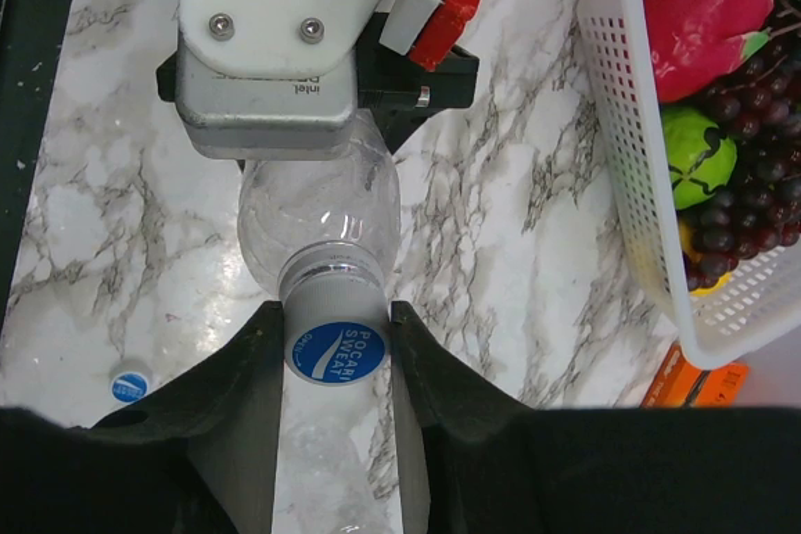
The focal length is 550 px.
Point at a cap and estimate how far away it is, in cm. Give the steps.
Position in the image: (331, 290)
Endpoints: (327, 242), (341, 385)
Span in the image = √((341 − 327)² + (385 − 242)²) = 144 px
Physical span ≈ 4.0 cm
Distance = focal length × physical span ÷ span in the image = 550 × 4.0 ÷ 144 = 15.3 cm
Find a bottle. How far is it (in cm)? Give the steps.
Position in the image: (347, 530)
Endpoints: (295, 511), (370, 492)
Span in the image = √((370 − 295)² + (511 − 492)²) = 77 px
Physical span ≈ 7.2 cm
Distance = focal length × physical span ÷ span in the image = 550 × 7.2 ÷ 77 = 51.4 cm
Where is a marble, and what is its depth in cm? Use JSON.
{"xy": [130, 272], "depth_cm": 39.3}
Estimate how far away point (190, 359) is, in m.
0.427
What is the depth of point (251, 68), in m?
0.121
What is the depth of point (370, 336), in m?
0.141
